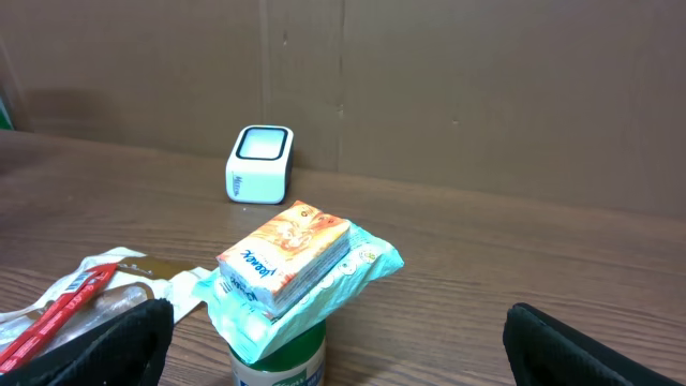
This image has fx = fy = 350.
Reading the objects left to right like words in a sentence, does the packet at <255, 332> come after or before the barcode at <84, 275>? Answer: After
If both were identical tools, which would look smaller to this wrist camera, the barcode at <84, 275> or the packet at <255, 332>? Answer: The barcode
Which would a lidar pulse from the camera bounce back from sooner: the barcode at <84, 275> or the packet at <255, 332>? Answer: The packet
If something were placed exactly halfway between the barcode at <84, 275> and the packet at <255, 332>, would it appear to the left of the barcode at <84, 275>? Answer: No
